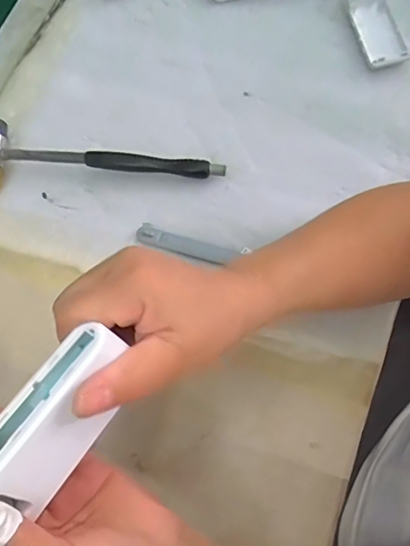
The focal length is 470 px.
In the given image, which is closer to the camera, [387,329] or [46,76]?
[387,329]

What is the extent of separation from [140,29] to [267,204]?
0.722 ft

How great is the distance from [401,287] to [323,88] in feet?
0.695

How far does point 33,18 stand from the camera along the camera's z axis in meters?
0.480

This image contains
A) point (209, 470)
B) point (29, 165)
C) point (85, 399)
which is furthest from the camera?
point (29, 165)

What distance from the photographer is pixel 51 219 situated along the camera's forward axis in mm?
417

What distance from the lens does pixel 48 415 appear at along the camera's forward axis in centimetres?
20.8

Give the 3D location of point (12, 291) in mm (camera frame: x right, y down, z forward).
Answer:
(-159, 16, 401)

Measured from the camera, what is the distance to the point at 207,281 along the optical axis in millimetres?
256

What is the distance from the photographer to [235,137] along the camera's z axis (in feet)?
1.409

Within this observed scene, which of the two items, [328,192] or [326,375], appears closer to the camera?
[326,375]

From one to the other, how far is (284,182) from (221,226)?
0.070m

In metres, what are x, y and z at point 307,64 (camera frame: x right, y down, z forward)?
(0.098, -0.198, 0.443)

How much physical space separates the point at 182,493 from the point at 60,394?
18.4 centimetres

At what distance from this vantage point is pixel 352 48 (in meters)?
0.435

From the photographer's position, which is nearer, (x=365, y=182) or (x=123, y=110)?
(x=365, y=182)

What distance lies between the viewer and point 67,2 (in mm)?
483

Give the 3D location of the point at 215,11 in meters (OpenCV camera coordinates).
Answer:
(0.010, -0.258, 0.465)

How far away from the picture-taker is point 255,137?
1.400ft

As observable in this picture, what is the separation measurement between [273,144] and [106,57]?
0.613 ft

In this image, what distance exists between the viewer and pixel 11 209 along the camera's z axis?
42.1 centimetres

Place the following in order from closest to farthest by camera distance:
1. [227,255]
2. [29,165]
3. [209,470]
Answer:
[209,470], [227,255], [29,165]

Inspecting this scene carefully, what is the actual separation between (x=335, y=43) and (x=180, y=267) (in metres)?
0.322
